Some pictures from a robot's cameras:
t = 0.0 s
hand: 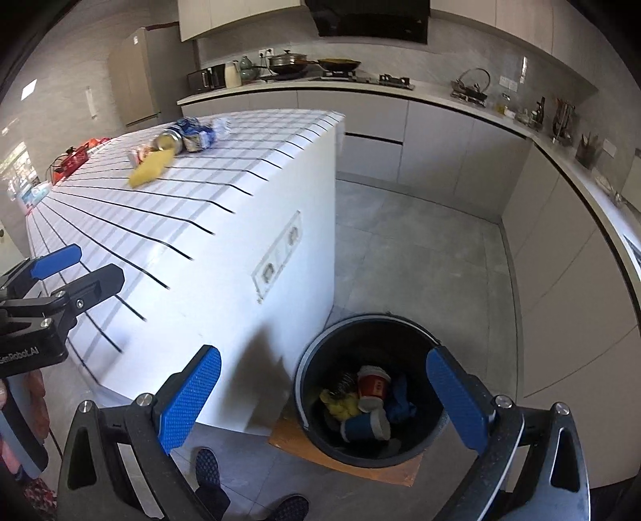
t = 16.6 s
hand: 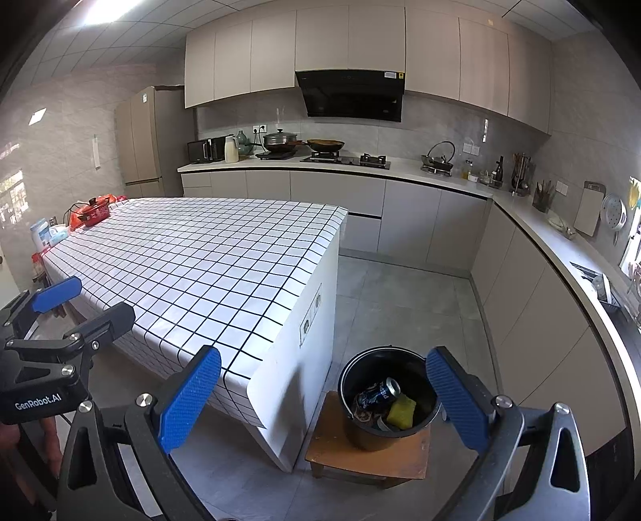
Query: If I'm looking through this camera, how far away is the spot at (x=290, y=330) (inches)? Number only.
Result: 19.2
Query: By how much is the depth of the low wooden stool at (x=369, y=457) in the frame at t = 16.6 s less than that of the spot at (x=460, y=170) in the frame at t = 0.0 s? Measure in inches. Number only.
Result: 33.1
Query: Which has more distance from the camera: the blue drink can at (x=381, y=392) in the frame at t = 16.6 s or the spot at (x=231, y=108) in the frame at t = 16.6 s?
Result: spot at (x=231, y=108) in the frame at t = 16.6 s
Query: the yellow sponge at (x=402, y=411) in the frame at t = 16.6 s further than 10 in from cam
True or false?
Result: true
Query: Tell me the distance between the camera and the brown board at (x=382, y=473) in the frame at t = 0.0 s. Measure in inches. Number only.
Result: 15.8
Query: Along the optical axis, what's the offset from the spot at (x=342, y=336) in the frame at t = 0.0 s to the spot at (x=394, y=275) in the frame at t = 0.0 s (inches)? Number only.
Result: 34.5
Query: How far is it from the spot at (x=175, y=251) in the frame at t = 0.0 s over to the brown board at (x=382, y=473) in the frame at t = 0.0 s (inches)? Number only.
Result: 22.3
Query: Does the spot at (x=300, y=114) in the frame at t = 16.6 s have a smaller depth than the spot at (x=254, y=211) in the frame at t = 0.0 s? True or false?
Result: false
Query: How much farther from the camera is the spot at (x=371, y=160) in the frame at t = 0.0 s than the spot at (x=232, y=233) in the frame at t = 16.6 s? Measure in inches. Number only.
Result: 38.1
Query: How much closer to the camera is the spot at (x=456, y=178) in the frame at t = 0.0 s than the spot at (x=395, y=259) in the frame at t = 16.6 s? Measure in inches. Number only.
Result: 24.0
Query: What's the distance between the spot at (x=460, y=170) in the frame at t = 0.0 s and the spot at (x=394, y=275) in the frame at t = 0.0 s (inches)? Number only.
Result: 36.0
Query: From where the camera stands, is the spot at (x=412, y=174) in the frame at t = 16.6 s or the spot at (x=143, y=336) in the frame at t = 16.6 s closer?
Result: spot at (x=143, y=336) in the frame at t = 16.6 s
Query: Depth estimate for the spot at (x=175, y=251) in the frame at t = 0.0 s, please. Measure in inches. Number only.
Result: 8.6
